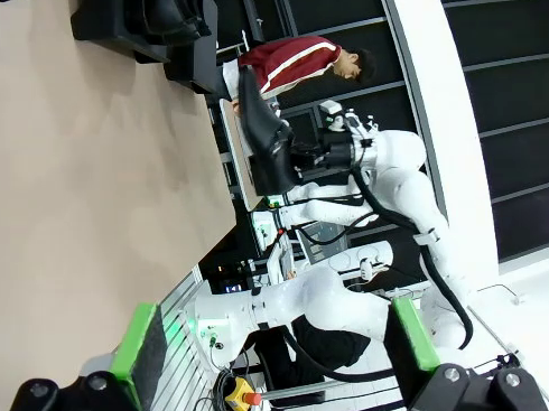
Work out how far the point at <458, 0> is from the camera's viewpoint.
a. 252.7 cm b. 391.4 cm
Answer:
b.
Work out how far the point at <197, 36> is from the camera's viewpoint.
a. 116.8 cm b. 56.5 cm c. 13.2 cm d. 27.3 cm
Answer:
b.
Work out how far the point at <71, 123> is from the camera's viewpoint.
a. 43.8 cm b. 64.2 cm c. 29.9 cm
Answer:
a.
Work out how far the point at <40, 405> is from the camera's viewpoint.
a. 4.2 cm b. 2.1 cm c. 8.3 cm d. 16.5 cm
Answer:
c.
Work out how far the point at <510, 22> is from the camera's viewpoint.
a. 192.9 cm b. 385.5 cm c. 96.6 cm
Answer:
b.
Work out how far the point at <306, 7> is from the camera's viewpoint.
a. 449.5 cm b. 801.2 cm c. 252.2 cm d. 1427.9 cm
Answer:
a.
